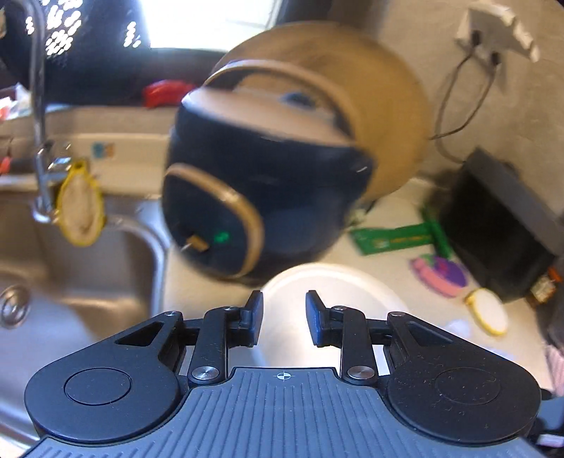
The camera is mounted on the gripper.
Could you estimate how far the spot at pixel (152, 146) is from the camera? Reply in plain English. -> The spot at pixel (152, 146) appears at a camera distance of 41.8 centimetres.
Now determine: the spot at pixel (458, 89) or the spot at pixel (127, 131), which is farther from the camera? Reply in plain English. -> Looking at the spot at pixel (458, 89) and the spot at pixel (127, 131), the one further back is the spot at pixel (458, 89).
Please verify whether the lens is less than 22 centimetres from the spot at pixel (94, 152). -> No
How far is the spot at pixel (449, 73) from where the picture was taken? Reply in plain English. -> The z-distance from the camera to the spot at pixel (449, 73) is 43.3 centimetres.
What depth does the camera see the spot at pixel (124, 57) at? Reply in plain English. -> The camera's distance to the spot at pixel (124, 57) comes out to 34.1 centimetres.
